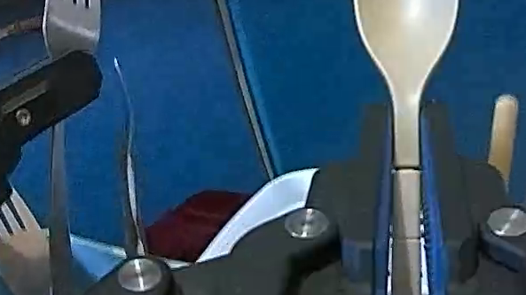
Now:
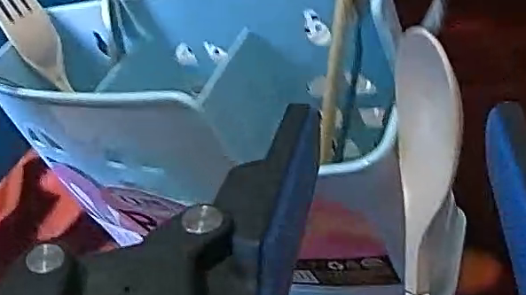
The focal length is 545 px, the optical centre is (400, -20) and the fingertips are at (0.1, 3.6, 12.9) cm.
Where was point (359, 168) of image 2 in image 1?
out of view
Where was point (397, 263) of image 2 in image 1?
out of view
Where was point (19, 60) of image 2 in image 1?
[1, 286]
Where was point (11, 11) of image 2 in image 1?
[2, 229]
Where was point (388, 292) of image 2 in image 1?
out of view
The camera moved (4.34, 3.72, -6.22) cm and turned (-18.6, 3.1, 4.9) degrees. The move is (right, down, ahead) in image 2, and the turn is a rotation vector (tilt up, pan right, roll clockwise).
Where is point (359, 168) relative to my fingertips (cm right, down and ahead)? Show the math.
Match in image 1: out of view, so can't triangulate
Estimated depth: about 15.5 cm
Right of the camera: about -1.2 cm
Down from the camera: about 5.6 cm
From the fingertips = (right, down, depth) - fingertips = (-1.2, 5.6, 15.5) - (0.1, 3.6, 12.9) = (-1.3, 2.0, 2.6) cm
Is that point where the fingertips would close? no
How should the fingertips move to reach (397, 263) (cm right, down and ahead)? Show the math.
Match in image 1: out of view, so can't triangulate
Estimated depth: about 18.6 cm
Right of the camera: about -0.1 cm
Down from the camera: about 10.7 cm
From the fingertips = (right, down, depth) - fingertips = (-0.1, 10.7, 18.6) - (0.1, 3.6, 12.9) = (-0.2, 7.1, 5.7) cm
Is that point where the fingertips would close? no
